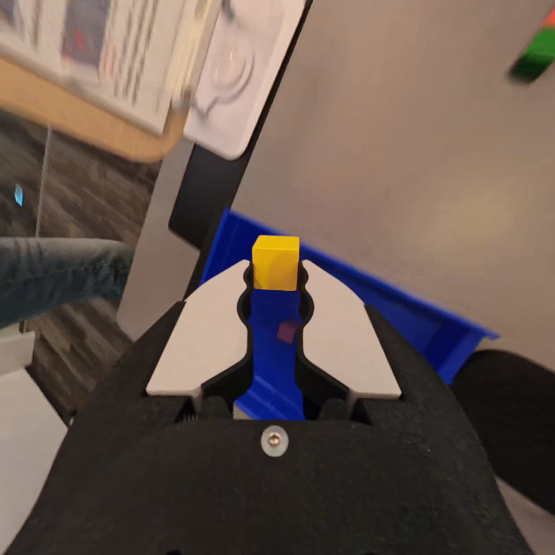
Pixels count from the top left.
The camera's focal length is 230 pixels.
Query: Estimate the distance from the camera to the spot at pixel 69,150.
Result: Close to 1.795 m.
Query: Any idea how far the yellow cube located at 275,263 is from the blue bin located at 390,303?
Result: roughly 0.230 m
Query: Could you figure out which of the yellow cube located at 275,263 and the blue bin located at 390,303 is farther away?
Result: The blue bin is the more distant one.
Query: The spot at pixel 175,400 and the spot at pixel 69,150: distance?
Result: Somewhere around 2.551 m.
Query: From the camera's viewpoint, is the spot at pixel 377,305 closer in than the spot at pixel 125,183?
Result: yes
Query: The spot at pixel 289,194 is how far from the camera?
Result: 0.343 m or so.
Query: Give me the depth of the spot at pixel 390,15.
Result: I'd estimate 0.271 m.
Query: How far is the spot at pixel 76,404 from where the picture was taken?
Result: I'd say 2.141 m.
